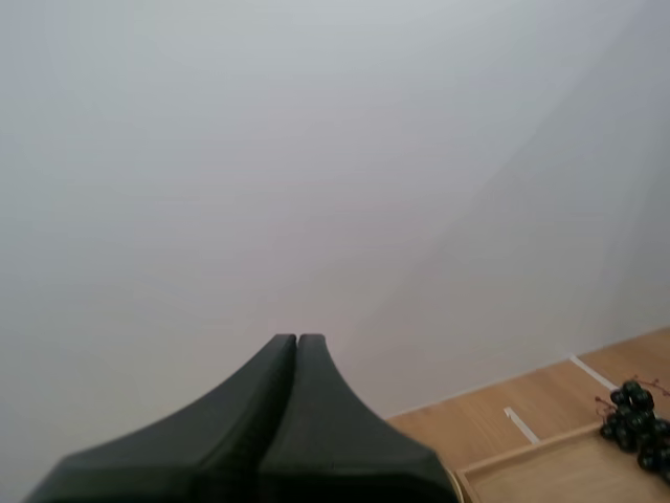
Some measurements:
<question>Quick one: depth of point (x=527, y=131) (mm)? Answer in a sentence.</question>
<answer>The camera is 542 mm from point (x=527, y=131).</answer>
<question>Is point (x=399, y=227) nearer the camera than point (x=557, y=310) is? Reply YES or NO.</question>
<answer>YES</answer>
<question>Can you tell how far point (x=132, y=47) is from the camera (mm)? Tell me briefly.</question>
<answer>Estimated at 411 mm.</answer>
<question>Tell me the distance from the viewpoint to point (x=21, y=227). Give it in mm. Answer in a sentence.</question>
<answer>The depth is 447 mm.</answer>
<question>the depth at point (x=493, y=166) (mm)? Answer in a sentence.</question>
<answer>Point (x=493, y=166) sits about 549 mm away.</answer>
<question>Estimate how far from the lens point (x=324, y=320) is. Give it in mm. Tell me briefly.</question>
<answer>Looks like 574 mm.</answer>
